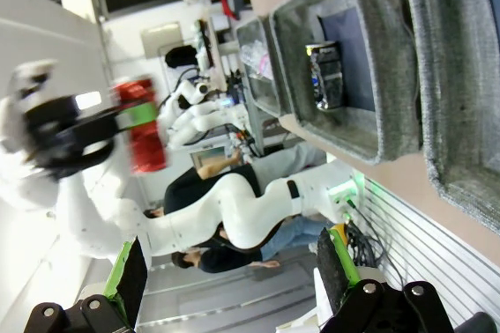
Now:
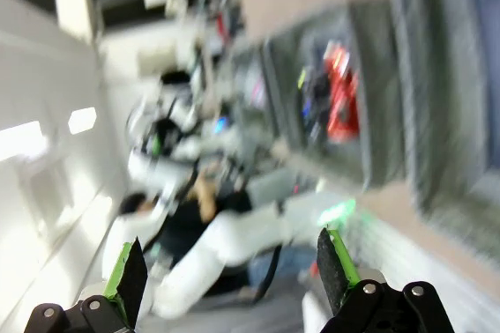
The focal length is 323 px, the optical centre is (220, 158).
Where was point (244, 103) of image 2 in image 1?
[251, 76]
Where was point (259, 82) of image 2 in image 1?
[265, 54]
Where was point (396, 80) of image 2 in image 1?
[409, 48]
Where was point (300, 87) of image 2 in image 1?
[307, 58]
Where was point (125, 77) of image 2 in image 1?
[130, 57]
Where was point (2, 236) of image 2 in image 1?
[11, 222]
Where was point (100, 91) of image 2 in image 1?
[105, 71]
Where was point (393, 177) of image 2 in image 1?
[407, 149]
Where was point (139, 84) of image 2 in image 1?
[144, 63]
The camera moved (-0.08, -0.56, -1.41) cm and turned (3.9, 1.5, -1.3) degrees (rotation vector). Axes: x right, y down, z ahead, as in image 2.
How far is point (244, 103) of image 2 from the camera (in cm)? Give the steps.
Same point in image 1: (251, 76)
Lens distortion: small
Without the rotation = (251, 76) rotated by (-3.9, -1.5, 1.3) degrees = (244, 100)
Parallax in y = 100 - 103 = -3 px, too small to triangulate
Depth by eye ~ 93.3 cm
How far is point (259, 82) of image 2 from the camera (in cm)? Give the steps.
Same point in image 1: (265, 54)
Lens distortion: small
Without the rotation = (265, 54) rotated by (-3.9, -1.5, 1.3) degrees = (258, 79)
Parallax in y = 79 - 82 = -3 px, too small to triangulate
Depth by eye ~ 76.9 cm
